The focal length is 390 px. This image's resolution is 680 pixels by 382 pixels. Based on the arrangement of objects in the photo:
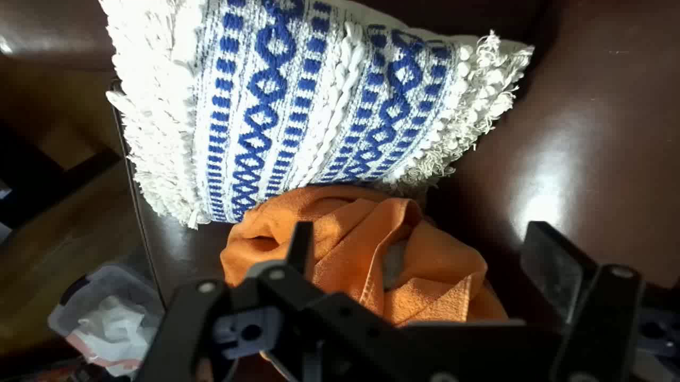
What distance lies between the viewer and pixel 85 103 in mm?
1285

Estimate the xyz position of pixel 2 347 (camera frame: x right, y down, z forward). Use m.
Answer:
(-1.445, 0.658, 1.657)

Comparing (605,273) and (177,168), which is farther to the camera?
(177,168)

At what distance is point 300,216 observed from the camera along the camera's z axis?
0.564m

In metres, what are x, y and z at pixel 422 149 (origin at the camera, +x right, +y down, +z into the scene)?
(0.105, -0.058, 0.519)

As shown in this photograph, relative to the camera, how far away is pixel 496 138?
0.517m

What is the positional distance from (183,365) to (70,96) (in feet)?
4.965

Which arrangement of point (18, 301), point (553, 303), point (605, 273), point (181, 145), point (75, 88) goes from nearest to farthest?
point (605, 273), point (553, 303), point (181, 145), point (75, 88), point (18, 301)

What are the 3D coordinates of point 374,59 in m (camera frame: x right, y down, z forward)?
(0.032, -0.135, 0.393)

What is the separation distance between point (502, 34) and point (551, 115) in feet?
0.369

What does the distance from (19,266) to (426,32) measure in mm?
1754

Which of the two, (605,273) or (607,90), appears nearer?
(605,273)

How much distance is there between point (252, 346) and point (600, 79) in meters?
0.459

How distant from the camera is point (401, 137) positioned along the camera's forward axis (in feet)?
1.603

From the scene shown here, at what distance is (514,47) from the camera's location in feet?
1.453

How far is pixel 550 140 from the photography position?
18.37 inches

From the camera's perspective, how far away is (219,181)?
1.823 ft

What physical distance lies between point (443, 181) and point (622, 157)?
0.802 feet

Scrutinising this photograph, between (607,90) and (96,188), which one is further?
(96,188)

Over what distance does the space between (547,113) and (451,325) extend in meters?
0.443

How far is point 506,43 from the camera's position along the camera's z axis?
1.454ft

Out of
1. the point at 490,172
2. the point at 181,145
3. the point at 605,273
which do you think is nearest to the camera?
the point at 605,273

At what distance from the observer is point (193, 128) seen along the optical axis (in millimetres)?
447
